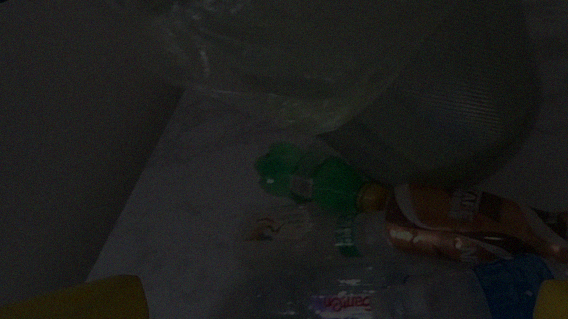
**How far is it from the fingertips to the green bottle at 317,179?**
340 mm

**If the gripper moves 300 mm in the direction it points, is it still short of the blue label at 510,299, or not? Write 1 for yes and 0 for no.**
0

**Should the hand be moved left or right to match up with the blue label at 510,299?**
right

